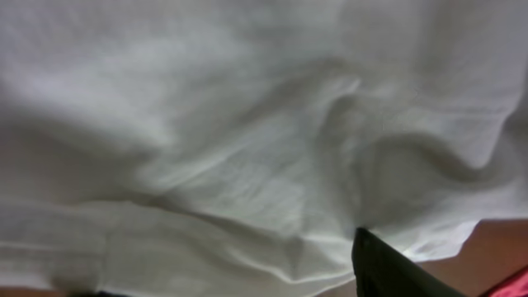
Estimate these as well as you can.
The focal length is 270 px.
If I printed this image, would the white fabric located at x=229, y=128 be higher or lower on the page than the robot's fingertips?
higher
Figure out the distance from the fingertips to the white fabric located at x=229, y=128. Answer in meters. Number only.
0.044
